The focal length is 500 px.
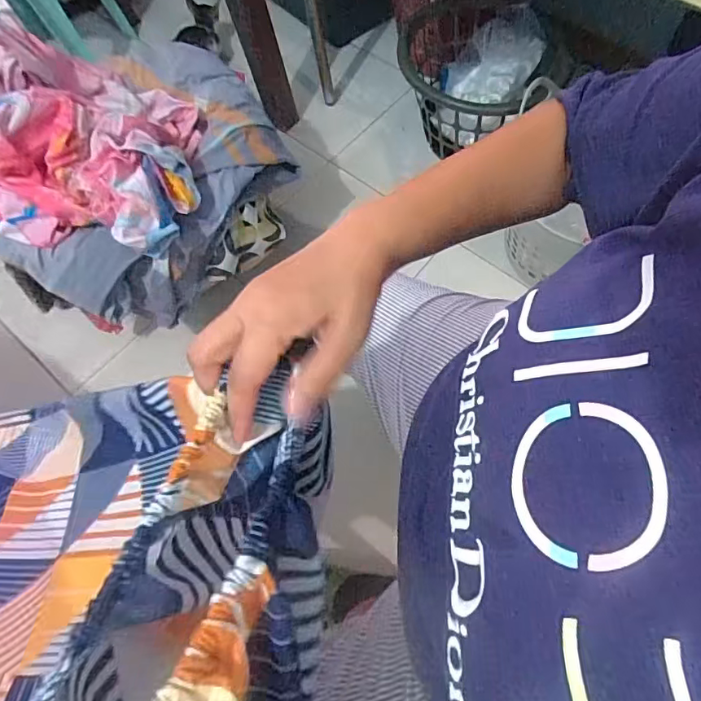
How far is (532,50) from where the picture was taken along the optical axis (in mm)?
1084

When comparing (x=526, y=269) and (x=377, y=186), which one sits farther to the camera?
(x=377, y=186)

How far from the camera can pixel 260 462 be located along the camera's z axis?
13.88 inches

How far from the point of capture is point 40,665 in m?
0.50

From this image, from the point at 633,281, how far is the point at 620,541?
0.379 ft

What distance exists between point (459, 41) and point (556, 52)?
24.7 cm

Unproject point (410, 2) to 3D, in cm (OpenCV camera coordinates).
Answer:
(15.4, -91.2, 117.9)

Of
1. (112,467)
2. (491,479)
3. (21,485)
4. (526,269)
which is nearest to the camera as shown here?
(491,479)

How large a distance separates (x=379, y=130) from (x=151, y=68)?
61.7 centimetres

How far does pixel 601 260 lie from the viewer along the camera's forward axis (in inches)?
10.02

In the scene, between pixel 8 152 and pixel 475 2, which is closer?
pixel 8 152

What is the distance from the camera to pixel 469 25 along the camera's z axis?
42.32 inches

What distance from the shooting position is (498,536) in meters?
0.25

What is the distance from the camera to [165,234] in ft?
2.63

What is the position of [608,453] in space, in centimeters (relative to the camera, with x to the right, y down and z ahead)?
(11.1, 4.3, 21.4)

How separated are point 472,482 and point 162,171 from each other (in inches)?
28.26

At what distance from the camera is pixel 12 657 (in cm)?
52.2

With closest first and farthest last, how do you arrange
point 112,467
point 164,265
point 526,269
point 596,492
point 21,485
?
point 596,492 < point 112,467 < point 21,485 < point 164,265 < point 526,269

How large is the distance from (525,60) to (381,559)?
1129 millimetres

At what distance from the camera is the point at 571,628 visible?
206mm

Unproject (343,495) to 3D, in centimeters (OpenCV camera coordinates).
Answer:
(-0.4, 26.0, 101.9)

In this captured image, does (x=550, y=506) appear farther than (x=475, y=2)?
No

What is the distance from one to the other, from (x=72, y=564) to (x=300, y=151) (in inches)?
38.35
